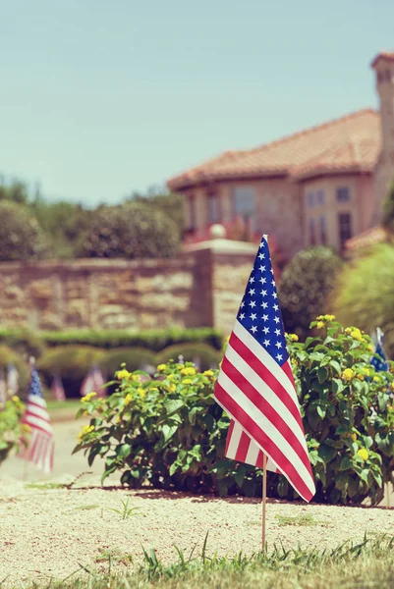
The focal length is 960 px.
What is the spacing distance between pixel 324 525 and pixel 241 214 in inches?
1095

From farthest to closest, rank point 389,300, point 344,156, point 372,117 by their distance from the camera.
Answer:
point 372,117 → point 344,156 → point 389,300

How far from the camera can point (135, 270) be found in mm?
22844

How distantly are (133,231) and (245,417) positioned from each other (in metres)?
18.6

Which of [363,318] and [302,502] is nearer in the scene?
[302,502]

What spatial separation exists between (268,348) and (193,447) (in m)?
1.69

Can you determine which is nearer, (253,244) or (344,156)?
(253,244)

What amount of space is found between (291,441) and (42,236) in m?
19.9

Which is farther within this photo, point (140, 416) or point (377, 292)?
point (377, 292)

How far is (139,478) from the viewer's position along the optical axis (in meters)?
6.93

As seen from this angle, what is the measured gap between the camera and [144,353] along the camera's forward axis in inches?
823

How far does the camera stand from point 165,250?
24.0 meters

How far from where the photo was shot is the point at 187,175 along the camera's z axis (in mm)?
34094

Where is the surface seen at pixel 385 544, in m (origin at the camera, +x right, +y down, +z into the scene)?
(1.00, 1.32, 5.07)

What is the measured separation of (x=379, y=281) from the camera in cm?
1653

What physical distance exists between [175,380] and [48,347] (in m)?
15.0

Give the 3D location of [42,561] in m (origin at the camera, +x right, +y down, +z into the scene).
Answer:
(-0.81, 1.41, 5.06)

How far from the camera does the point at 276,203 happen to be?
3284 cm

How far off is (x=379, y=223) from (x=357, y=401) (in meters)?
22.8

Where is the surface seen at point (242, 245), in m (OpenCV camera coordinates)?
(1.10, -1.18, 23.33)

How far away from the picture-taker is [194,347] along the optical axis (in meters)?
21.3

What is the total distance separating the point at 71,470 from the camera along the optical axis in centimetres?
1188

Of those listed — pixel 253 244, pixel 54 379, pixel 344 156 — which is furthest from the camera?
pixel 344 156
